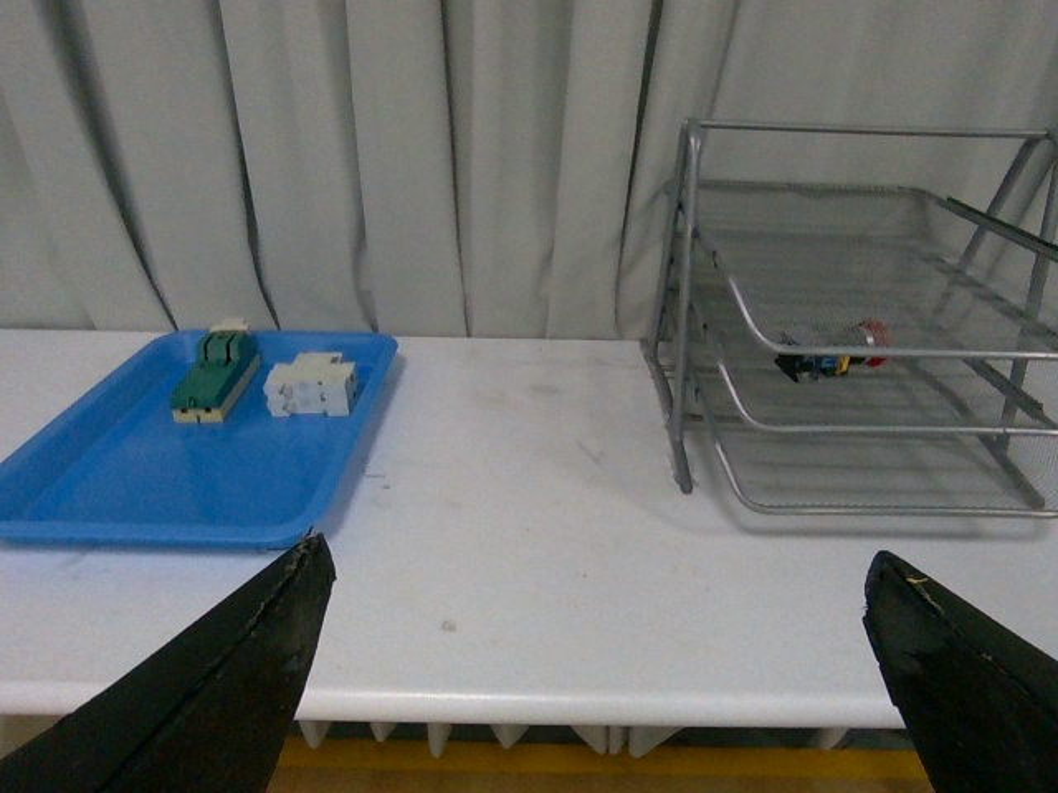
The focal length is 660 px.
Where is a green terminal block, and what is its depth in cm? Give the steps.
Pixel: (219, 379)
Edge pixels: (192, 366), (241, 392)
Span in pixels = sqrt((241 - 192)^2 + (392 - 366)^2) = 55 px
True span ≈ 5.3 cm
Distance from the camera = focal length * true span / span in pixels = 660 * 5.3 / 55 = 63.6 cm
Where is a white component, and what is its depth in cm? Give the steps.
Pixel: (318, 384)
Edge pixels: (265, 385), (355, 383)
Span in pixels = sqrt((355 - 265)^2 + (385 - 383)^2) = 90 px
True span ≈ 8.1 cm
Distance from the camera = focal length * true span / span in pixels = 660 * 8.1 / 90 = 59.4 cm
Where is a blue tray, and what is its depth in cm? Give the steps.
Pixel: (111, 474)
Edge pixels: (37, 434), (356, 441)
Span in pixels = sqrt((356 - 37)^2 + (441 - 434)^2) = 319 px
True span ≈ 26.0 cm
Distance from the camera = focal length * true span / span in pixels = 660 * 26.0 / 319 = 53.8 cm
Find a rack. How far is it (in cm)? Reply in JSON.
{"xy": [916, 288], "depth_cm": 63.6}
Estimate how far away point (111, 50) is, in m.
0.59
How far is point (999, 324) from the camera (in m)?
0.54
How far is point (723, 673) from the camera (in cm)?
38.6
